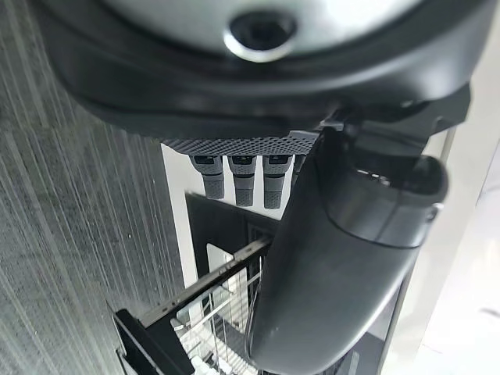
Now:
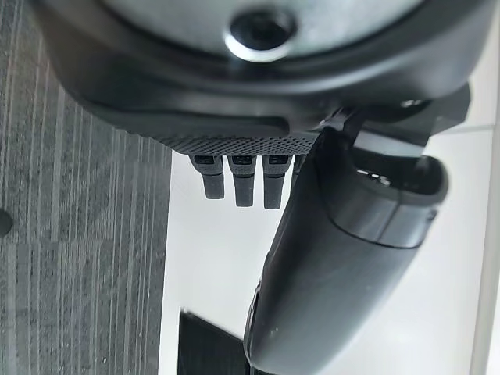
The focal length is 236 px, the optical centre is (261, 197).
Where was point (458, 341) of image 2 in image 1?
hidden
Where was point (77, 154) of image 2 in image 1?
[36, 33]
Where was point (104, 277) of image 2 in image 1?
[105, 164]
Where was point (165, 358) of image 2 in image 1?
[178, 229]
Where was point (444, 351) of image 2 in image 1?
hidden
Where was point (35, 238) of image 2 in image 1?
[26, 127]
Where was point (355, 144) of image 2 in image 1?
on the gripper
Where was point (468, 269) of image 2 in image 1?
hidden
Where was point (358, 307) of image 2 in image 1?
on the gripper
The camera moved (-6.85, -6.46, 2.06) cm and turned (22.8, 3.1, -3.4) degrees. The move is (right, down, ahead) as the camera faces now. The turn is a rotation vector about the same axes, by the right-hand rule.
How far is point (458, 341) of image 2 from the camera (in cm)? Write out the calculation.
Match in image 1: hidden, so can't triangulate
Depth by eye ~ 28.5 cm
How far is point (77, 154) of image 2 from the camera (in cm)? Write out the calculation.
Match in image 1: (36, 33)
Lens distortion: too large to triangulate
Depth by eye ~ 53.0 cm
